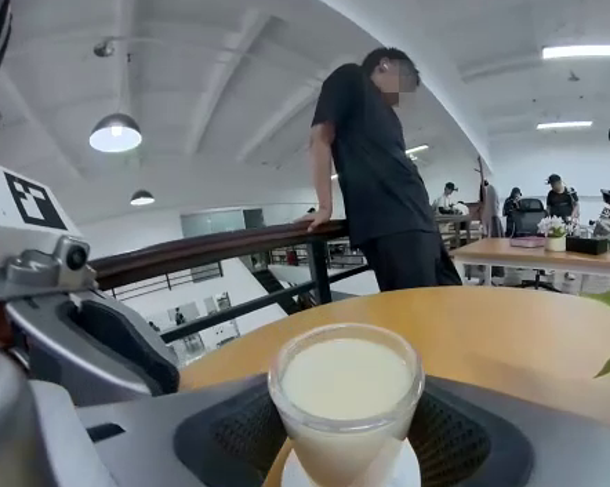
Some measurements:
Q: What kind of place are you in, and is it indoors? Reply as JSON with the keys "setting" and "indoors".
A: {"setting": "open office or workshop space", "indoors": true}
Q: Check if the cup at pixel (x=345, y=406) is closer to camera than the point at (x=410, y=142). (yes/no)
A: yes
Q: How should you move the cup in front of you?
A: Slowly and upright, to avoid spilling.
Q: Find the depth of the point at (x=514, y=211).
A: The point at (x=514, y=211) appears at a camera distance of 1.72 metres.
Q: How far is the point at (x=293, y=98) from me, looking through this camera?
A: The point at (x=293, y=98) is at a depth of 3.93 metres.
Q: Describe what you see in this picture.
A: A clear cup of creamy, pale liquid is at the front near the gripper, with a round wooden table behind it and a person in dark clothes leaning on a railing in a bright, open indoor space.
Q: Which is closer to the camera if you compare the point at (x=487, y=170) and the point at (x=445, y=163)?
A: Depth-wise, of the point at (x=487, y=170) and the point at (x=445, y=163), the nearer is the point at (x=487, y=170).
